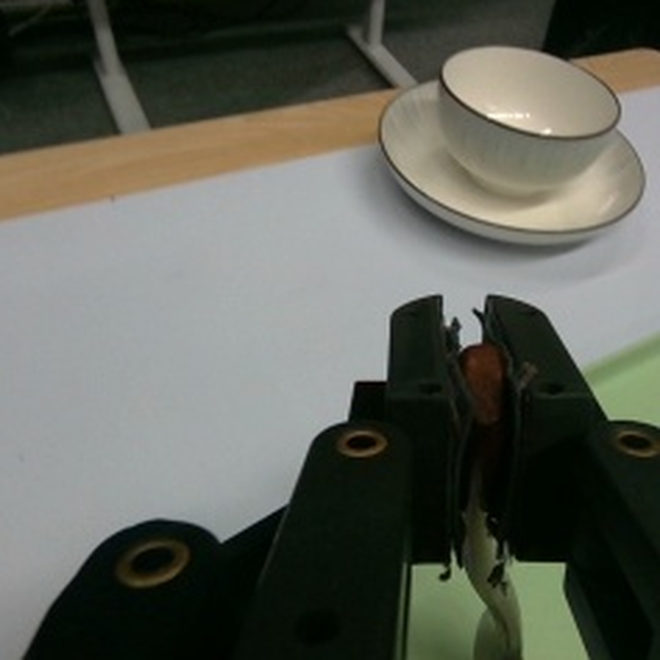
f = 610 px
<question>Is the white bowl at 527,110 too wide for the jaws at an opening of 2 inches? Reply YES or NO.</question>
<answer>YES</answer>
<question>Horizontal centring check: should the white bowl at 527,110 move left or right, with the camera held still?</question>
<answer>Left</answer>
